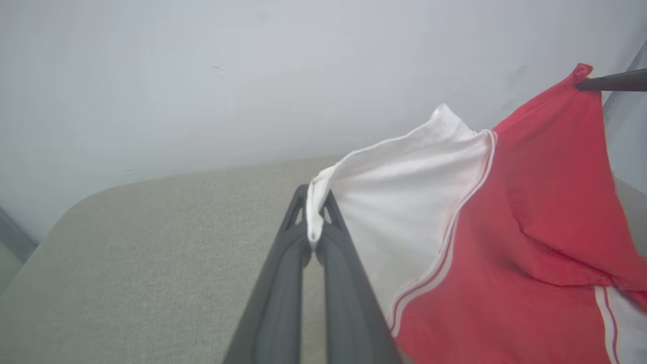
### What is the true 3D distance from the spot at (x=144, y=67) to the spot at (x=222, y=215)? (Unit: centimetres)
35.7 cm.

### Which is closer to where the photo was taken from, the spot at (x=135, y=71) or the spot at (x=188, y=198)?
The spot at (x=188, y=198).

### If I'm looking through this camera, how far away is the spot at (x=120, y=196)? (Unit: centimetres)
42.8 cm.

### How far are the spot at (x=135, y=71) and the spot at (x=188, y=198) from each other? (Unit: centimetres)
29.5 cm.

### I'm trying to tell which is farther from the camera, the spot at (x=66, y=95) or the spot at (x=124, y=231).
The spot at (x=66, y=95).

